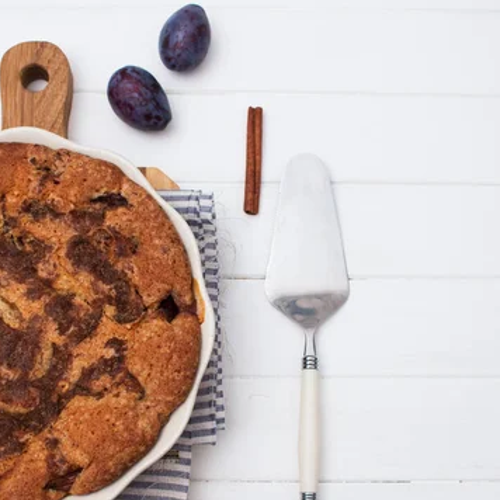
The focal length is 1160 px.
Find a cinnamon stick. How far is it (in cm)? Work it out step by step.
Position in the image: (253, 160)
Edge pixels: (252, 214), (254, 107)
Size in the image = √((254 - 252)² + (214 - 107)²) = 107 px
Real size ≈ 7.8 cm
Distance = focal length · real size / size in the image = 1160 · 7.8 / 107 = 84.6 cm
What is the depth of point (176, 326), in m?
0.74
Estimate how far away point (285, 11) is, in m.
0.89
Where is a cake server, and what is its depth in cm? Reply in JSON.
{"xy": [306, 291], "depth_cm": 81.9}
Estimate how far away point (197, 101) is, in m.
0.87
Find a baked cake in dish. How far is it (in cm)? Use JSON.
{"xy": [13, 326], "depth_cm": 74.9}
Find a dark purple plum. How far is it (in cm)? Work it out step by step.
Position in the image: (184, 38)
Edge pixels: (174, 69), (195, 4)
Size in the image = √((195 - 174)² + (69 - 4)²) = 68 px
Real size ≈ 4.9 cm
Distance = focal length · real size / size in the image = 1160 · 4.9 / 68 = 83.6 cm
